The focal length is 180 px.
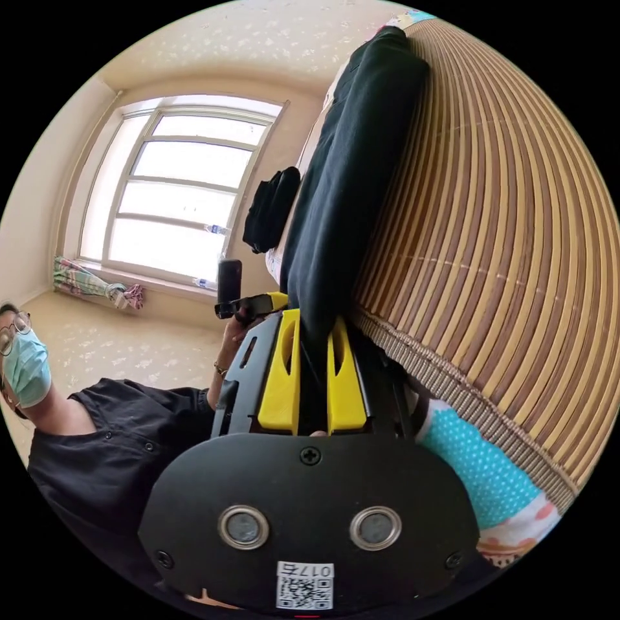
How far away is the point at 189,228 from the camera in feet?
4.163

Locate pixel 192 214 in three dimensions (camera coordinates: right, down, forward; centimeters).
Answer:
(-100.8, -82.9, 124.0)

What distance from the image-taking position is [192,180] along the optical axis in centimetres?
112.4

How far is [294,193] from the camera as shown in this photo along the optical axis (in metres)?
0.607

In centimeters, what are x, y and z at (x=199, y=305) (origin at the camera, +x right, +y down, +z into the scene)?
(-97.6, -4.8, 141.5)

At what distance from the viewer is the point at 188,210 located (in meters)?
1.215

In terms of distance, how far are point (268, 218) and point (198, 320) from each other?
126.5 cm

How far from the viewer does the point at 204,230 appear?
51.26 inches

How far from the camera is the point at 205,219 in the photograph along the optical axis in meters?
1.286

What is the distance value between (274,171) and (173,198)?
3.014ft

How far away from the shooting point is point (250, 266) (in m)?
1.419

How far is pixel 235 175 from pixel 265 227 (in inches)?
42.88

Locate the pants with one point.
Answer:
[351,160]

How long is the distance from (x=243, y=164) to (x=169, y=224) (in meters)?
0.833

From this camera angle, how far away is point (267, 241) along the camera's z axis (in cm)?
68.8
